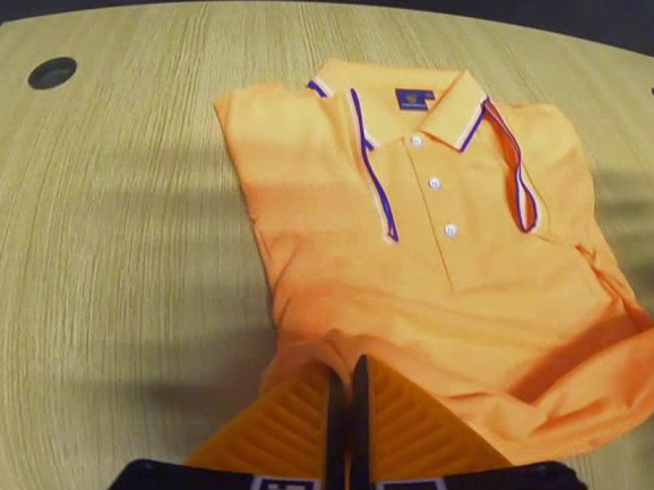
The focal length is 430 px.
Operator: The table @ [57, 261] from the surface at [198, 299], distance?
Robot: 4.4in
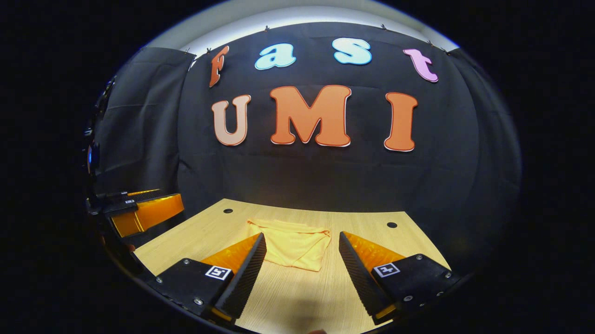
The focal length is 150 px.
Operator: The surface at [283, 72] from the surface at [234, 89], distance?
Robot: 11.3in
